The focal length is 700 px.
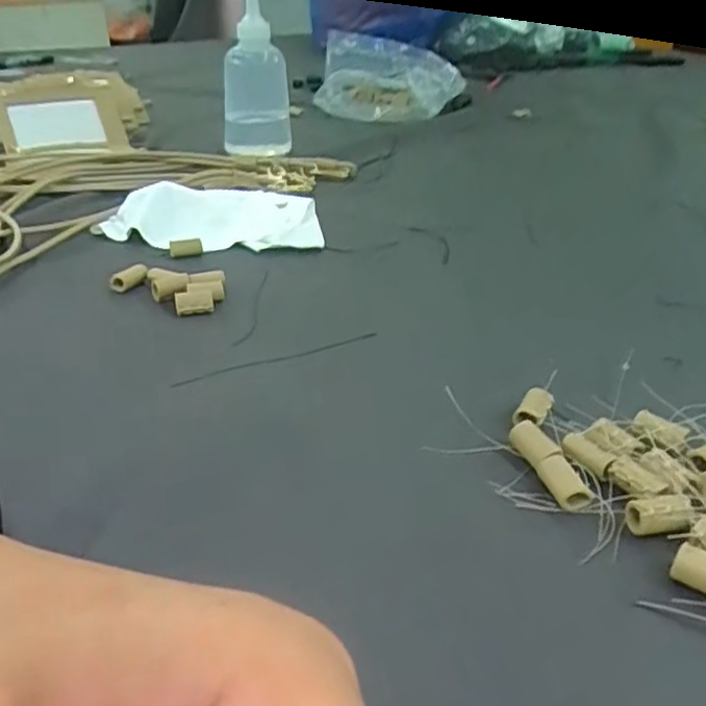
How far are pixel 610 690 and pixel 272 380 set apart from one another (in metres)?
0.201

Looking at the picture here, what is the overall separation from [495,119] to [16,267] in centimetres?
60.6

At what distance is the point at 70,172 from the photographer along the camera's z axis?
1.919ft

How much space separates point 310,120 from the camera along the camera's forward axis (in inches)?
32.64

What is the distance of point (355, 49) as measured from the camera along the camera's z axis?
896mm

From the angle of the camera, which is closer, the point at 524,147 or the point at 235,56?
the point at 235,56

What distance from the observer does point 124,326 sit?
0.375 metres

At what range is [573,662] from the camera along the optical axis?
195 mm

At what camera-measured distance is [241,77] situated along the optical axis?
681 mm

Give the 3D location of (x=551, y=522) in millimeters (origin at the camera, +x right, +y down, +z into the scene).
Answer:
(70, 60, 248)

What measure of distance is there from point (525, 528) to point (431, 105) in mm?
672

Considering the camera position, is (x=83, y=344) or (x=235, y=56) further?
(x=235, y=56)

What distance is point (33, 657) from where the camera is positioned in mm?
74

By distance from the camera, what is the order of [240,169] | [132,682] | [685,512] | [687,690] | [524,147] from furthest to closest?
[524,147]
[240,169]
[685,512]
[687,690]
[132,682]

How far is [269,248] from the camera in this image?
0.477 m

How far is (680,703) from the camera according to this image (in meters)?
0.186

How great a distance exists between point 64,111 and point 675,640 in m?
0.719

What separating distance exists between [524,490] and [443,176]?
0.503 metres

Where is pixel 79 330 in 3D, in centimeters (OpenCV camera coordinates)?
(-14.4, -1.2, 37.1)

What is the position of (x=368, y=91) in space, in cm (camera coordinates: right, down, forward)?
(1.9, -32.9, 88.2)

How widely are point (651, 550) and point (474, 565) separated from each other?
0.064 metres

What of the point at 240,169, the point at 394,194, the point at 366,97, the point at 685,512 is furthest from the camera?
the point at 366,97

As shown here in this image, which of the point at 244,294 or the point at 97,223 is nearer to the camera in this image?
the point at 244,294
